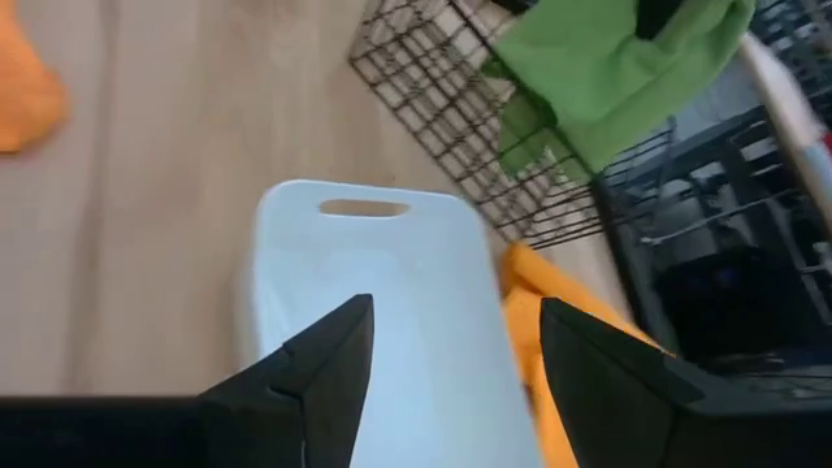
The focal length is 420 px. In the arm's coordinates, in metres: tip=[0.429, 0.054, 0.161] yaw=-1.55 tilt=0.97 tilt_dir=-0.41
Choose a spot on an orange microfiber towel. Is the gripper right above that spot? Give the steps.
Orange microfiber towel: at (33, 96)
Where the gripper would land: (283, 389)
Gap right in the picture ≈ -0.150 m
Gap up in the picture ≈ 0.123 m
Picture right, in the arm's axes = (cos(yaw), sin(yaw)) = (cos(-1.55), sin(-1.55)) = (0.021, -1.000)
Picture up, in the arm's axes = (-sin(yaw), cos(yaw)) = (1.000, 0.021)
Move = gap right · picture right + gap up · picture up = -0.150 · (0.021, -1.000) + 0.123 · (1.000, 0.021) = (0.120, 0.153) m
Goal = tip + move = (0.429, 0.054) + (0.120, 0.153) = (0.549, 0.207) m
Length of the move = √(0.120² + 0.153²) = 0.194 m
Lined up (within 0.02 m)? 0.194 ≥ 0.02, so no
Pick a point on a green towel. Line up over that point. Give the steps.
Green towel: at (611, 79)
Where the gripper would land: (283, 389)
Gap right in the picture ≈ 0.158 m
Gap up in the picture ≈ 0.198 m
Picture right, in the arm's axes = (cos(yaw), sin(yaw)) = (cos(-1.55), sin(-1.55)) = (0.021, -1.000)
Picture up, in the arm's axes = (-sin(yaw), cos(yaw)) = (1.000, 0.021)
Move = gap right · picture right + gap up · picture up = 0.158 · (0.021, -1.000) + 0.198 · (1.000, 0.021) = (0.201, -0.154) m
Goal = tip + move = (0.429, 0.054) + (0.201, -0.154) = (0.630, -0.100) m
Length of the move = √(0.201² + (-0.154)²) = 0.253 m
Lined up already (within 0.02 m)? 0.253 ≥ 0.02, so no
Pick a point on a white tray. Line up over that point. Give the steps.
White tray: at (446, 417)
Where the gripper would land: (283, 389)
Gap right in the picture ≈ 0.107 m
Gap up in the picture ≈ -0.011 m
Picture right, in the arm's axes = (cos(yaw), sin(yaw)) = (cos(-1.55), sin(-1.55)) = (0.021, -1.000)
Picture up, in the arm's axes = (-sin(yaw), cos(yaw)) = (1.000, 0.021)
Move = gap right · picture right + gap up · picture up = 0.107 · (0.021, -1.000) + (-0.011) · (1.000, 0.021) = (-0.009, -0.107) m
Goal = tip + move = (0.429, 0.054) + (-0.009, -0.107) = (0.420, -0.053) m
Length of the move = √((-0.009)² + (-0.107)²) = 0.107 m
Lined up already (within 0.02 m)? 0.107 ≥ 0.02, so no
